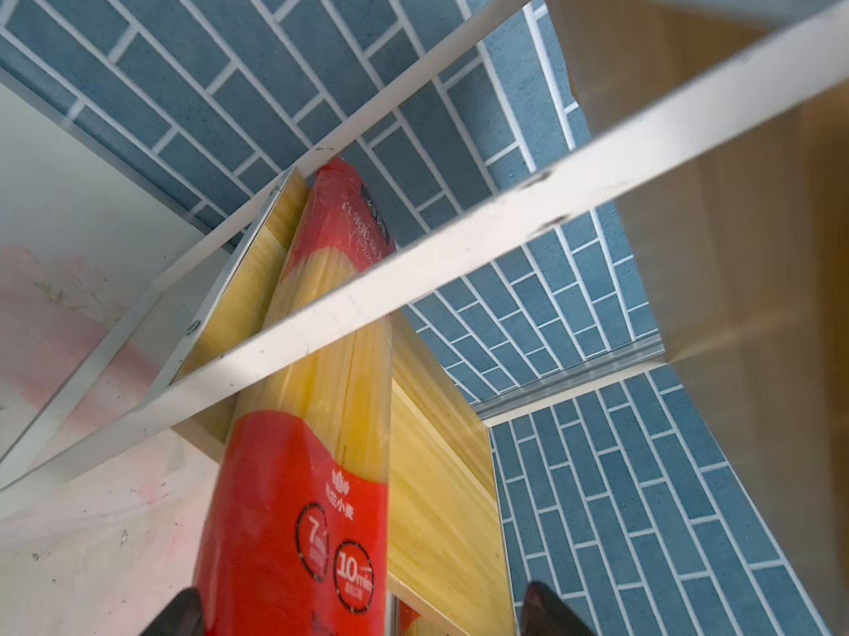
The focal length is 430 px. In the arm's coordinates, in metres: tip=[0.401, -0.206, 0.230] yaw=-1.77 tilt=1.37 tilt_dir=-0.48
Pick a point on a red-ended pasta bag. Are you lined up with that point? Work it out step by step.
Red-ended pasta bag: pixel (294, 533)
Spot straight below the gripper: (262, 612)
Error right in the picture ≈ 0.005 m
Error up in the picture ≈ 0.020 m
Picture right, in the arm's axes = (cos(yaw), sin(yaw)) = (cos(-1.77), sin(-1.77)) = (-0.198, -0.980)
Picture up, in the arm's axes = (-sin(yaw), cos(yaw)) = (0.980, -0.198)
Move = error right * picture right + error up * picture up = 0.005 * (-0.198, -0.980) + 0.020 * (0.980, -0.198) = (0.019, -0.009) m
New position = tip + move = (0.401, -0.206) + (0.019, -0.009) = (0.420, -0.215) m
Length of the move = sqrt(0.019^2 + (-0.009)^2) = 0.021 m
Lined up (within 0.02 m)? 0.021 >= 0.02, so no
